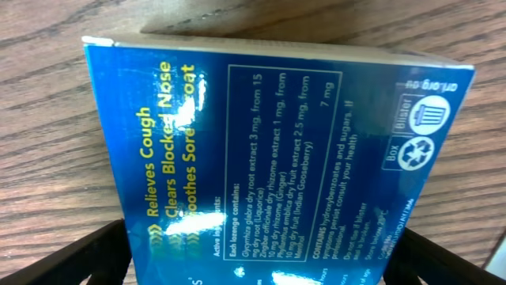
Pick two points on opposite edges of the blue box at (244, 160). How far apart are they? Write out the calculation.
Physical size ≈ 7.7 cm
Edges: (110, 158), (433, 163)
Size in pixels = √((433 - 110)² + (163 - 158)²) = 323 px
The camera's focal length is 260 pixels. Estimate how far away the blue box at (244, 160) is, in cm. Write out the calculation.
Depth = focal length · physical size / size in pixels = 260 · 7.7 / 323 = 6.2 cm
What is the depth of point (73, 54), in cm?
7.9
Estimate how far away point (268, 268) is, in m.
0.075
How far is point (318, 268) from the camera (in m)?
0.075
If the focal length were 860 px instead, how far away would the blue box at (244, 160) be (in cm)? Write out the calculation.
Depth = focal length · physical size / size in pixels = 860 · 7.7 / 323 = 20.5 cm
